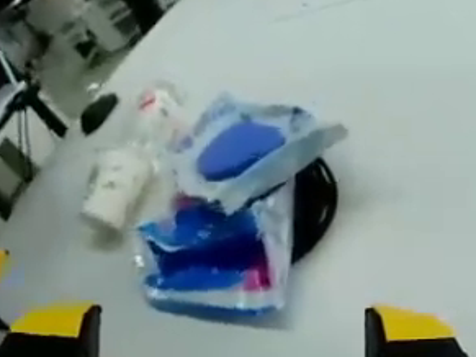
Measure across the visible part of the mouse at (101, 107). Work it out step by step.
True size: about 8.4 cm
Opposite edges: (82, 127), (113, 95)
Size in the image = sqrt((113 - 82)^2 + (127 - 95)^2) = 45 px
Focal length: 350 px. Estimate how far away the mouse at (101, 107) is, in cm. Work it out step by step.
Depth = focal length * true size / size in the image = 350 * 8.4 / 45 = 65.3 cm
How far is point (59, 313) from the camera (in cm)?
9.3
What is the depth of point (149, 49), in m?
0.81
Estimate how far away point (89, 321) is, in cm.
9.1
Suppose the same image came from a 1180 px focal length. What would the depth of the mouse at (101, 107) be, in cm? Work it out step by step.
Depth = focal length * true size / size in the image = 1180 * 8.4 / 45 = 220.3 cm
